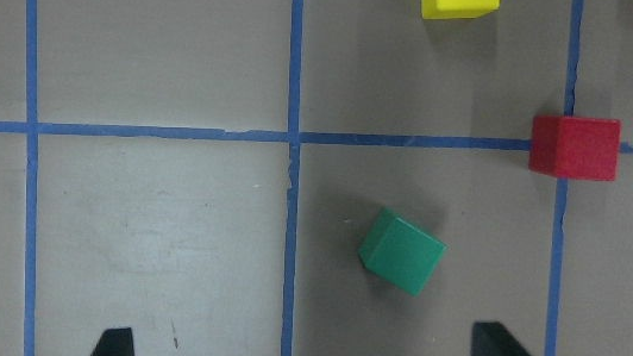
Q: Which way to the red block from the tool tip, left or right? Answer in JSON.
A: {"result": "right"}
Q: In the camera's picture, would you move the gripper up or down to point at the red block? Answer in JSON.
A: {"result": "up"}
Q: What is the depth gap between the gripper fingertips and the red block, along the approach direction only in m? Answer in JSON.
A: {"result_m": 0.283}
